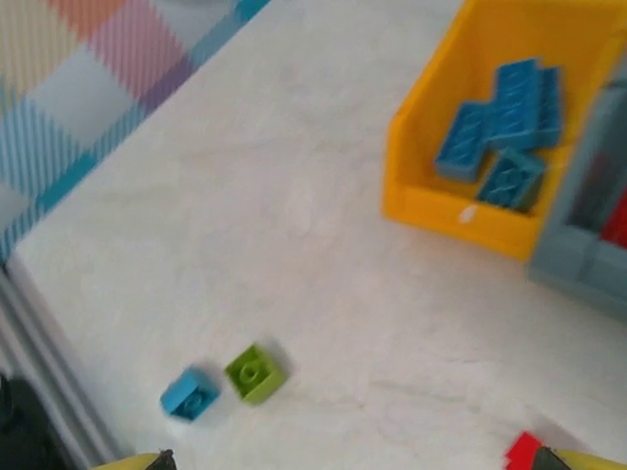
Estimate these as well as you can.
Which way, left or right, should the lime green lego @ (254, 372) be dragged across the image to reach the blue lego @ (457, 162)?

right

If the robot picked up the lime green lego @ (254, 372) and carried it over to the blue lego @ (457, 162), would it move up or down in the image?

up

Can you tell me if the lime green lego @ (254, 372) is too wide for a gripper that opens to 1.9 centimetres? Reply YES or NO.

YES

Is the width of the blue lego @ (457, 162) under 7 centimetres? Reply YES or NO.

YES

